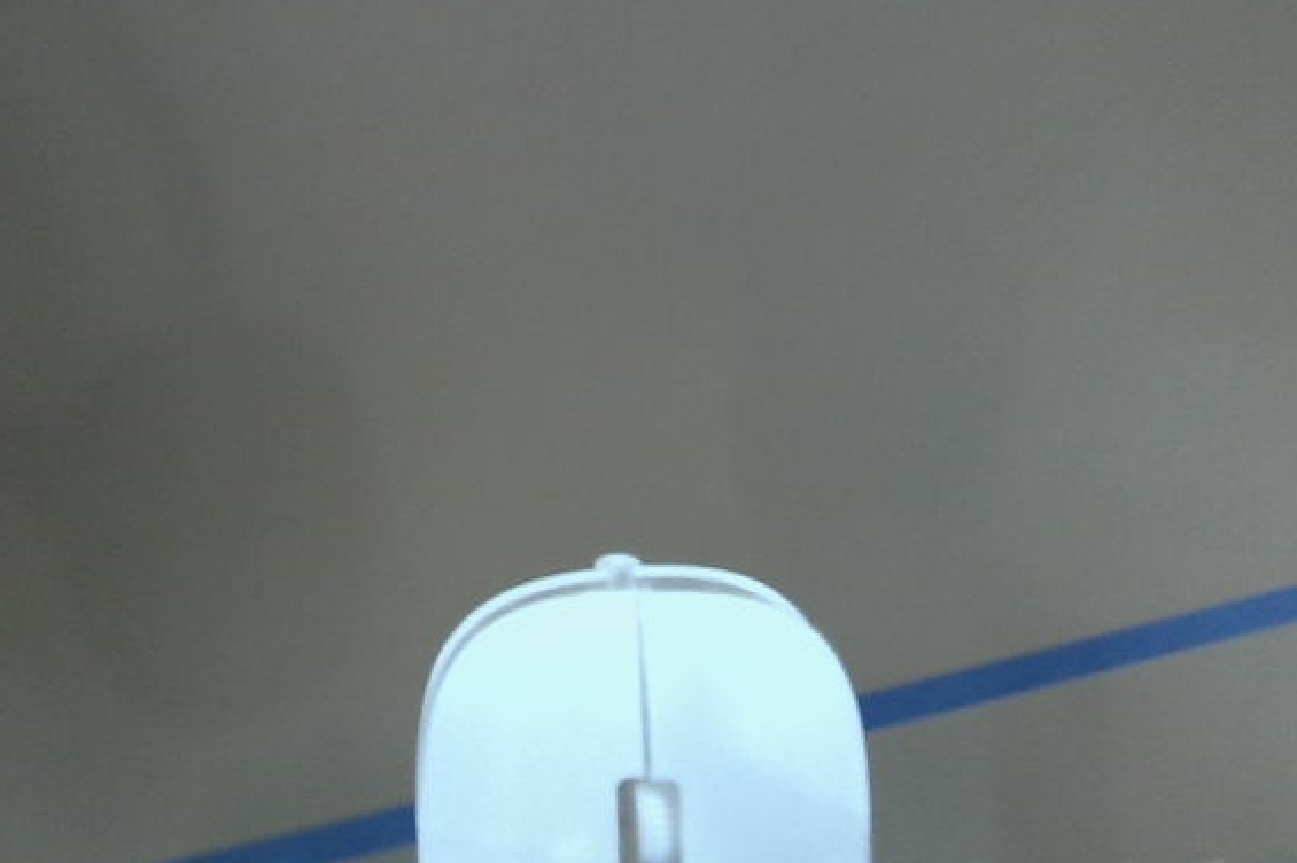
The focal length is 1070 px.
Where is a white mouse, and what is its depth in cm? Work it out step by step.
Position in the image: (641, 731)
Opposite edges: (421, 740), (861, 740)
Apparent size = 861 - 421 = 440 px
Physical size ≈ 5.3 cm
Depth = focal length * physical size / apparent size = 1070 * 5.3 / 440 = 12.9 cm
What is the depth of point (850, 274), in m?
0.244
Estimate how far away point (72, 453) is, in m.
0.221
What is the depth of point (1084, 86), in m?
0.247
